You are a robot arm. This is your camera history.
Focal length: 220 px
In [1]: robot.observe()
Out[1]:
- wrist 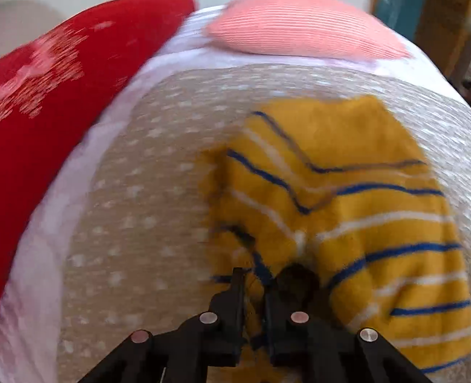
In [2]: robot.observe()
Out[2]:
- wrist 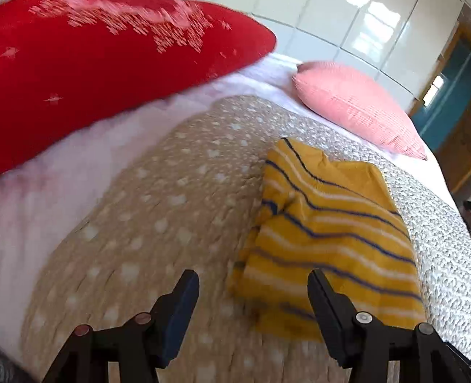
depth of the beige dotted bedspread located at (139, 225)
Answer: 0.205 m
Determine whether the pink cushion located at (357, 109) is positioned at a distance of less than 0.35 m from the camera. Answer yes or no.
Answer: No
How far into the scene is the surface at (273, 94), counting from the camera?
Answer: 0.581 m
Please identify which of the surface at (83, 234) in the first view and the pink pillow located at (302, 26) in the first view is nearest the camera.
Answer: The surface at (83, 234) in the first view
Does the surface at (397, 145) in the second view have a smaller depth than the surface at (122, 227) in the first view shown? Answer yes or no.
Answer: No
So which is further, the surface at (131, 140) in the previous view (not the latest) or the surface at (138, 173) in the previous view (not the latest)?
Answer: The surface at (131, 140) in the previous view (not the latest)
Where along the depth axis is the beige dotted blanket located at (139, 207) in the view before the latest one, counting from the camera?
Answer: 0.208 m
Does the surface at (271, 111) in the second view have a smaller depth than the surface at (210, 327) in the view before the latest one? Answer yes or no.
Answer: No
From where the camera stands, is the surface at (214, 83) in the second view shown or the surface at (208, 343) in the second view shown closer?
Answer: The surface at (208, 343) in the second view shown
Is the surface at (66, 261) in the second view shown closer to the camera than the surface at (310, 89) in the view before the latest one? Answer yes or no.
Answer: Yes
